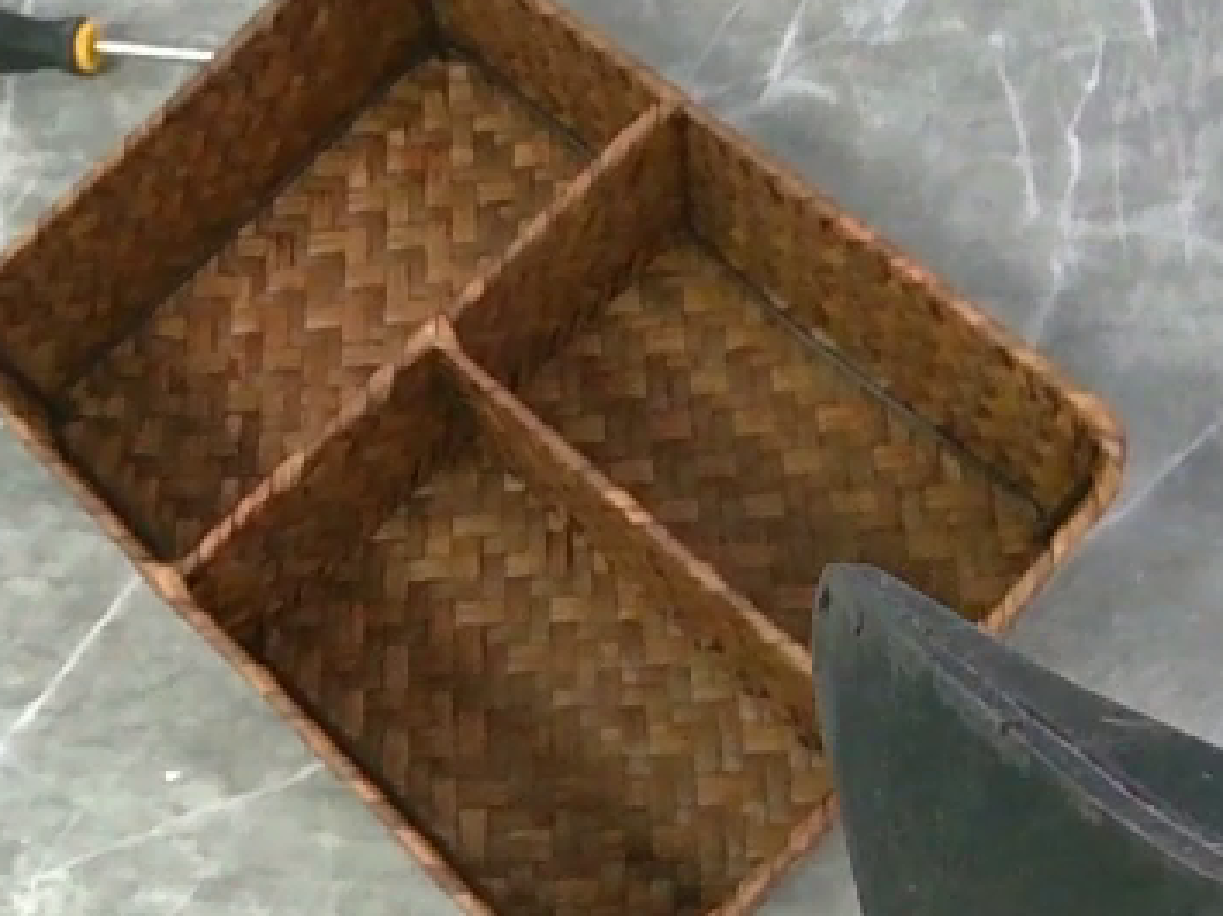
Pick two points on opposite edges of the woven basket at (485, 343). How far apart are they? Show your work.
Real size: about 20.8 cm
Opposite edges: (267, 692), (785, 174)
Apparent size = sqrt((785 - 267)^2 + (692 - 174)^2) = 733 px
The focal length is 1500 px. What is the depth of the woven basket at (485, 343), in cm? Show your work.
Depth = focal length * real size / apparent size = 1500 * 20.8 / 733 = 42.6 cm
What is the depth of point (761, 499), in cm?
43.9
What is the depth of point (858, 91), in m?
0.484
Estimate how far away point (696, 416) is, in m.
0.452
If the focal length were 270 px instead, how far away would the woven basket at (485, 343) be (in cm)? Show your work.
Depth = focal length * real size / apparent size = 270 * 20.8 / 733 = 7.7 cm
